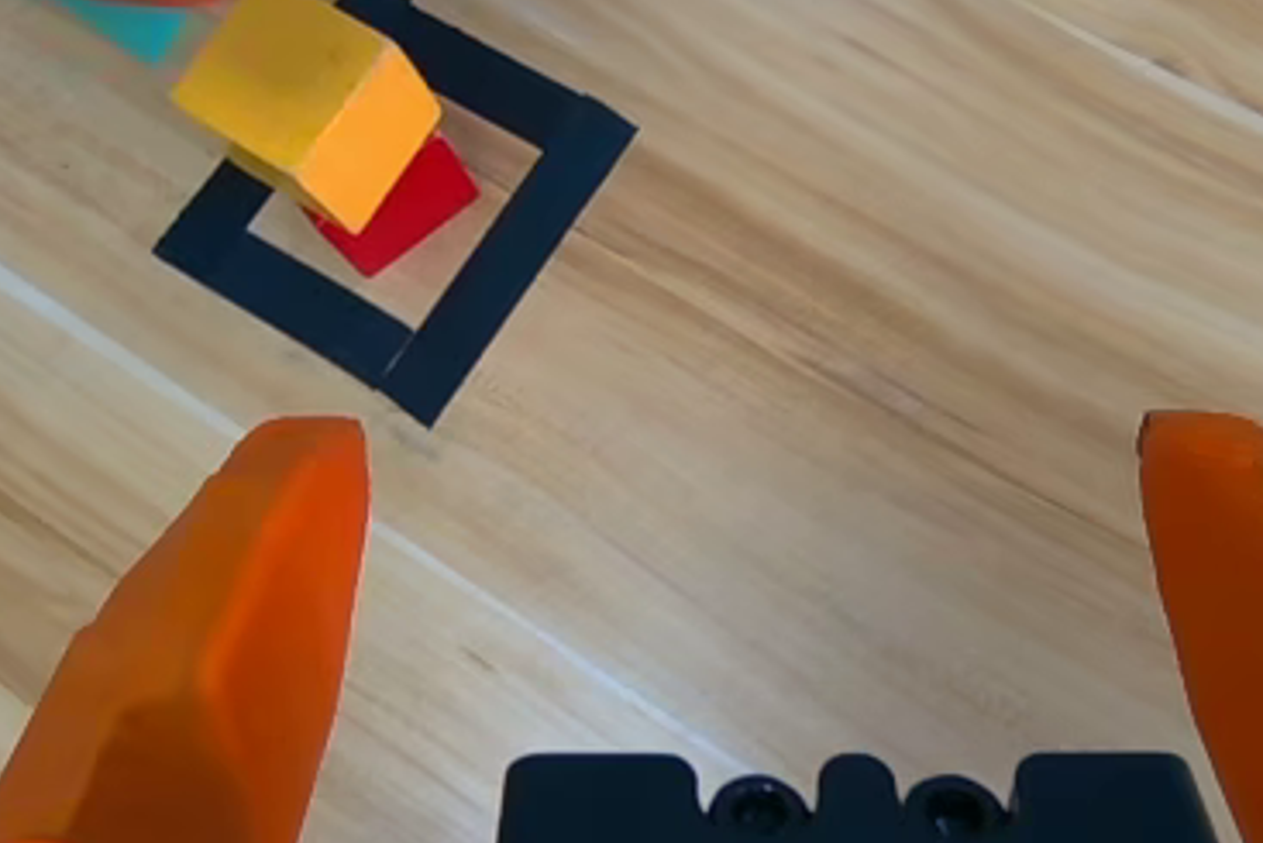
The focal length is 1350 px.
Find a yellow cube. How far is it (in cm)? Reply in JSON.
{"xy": [325, 108], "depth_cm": 30.3}
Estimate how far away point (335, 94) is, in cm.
30.4
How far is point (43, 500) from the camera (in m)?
0.372
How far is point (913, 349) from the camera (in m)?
0.356
